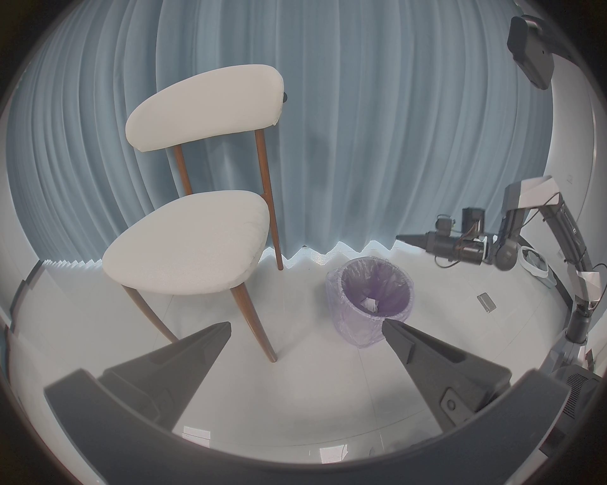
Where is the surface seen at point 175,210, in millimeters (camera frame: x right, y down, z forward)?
(-377, -97, 401)

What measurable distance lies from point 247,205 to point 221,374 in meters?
0.621

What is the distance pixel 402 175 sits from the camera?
66.4cm

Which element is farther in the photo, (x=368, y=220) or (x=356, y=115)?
(x=368, y=220)

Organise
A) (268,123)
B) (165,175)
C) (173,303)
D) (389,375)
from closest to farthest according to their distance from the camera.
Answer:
(268,123) → (389,375) → (165,175) → (173,303)

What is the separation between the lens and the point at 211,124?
0.365 metres

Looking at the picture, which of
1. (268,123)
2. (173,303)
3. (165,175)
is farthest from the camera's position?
(173,303)

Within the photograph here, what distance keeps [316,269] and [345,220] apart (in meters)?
0.297

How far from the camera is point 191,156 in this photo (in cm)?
50.1

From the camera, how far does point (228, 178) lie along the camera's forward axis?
551 millimetres

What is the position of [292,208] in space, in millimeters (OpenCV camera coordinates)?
(-48, -148, 694)

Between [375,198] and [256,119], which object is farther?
[375,198]

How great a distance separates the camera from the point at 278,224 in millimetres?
729

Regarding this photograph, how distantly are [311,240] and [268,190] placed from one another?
0.382 meters

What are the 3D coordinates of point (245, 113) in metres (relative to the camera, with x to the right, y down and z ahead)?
(-0.149, -0.331, 0.335)

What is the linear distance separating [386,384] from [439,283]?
23.76 inches

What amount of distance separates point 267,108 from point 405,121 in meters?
0.583

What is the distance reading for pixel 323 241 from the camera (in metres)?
0.800

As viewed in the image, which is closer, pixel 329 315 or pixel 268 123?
pixel 268 123

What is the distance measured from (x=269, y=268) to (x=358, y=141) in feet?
2.480

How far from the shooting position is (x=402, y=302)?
1.483 ft

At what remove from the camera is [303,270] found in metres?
0.874

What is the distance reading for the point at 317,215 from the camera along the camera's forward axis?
0.735 metres
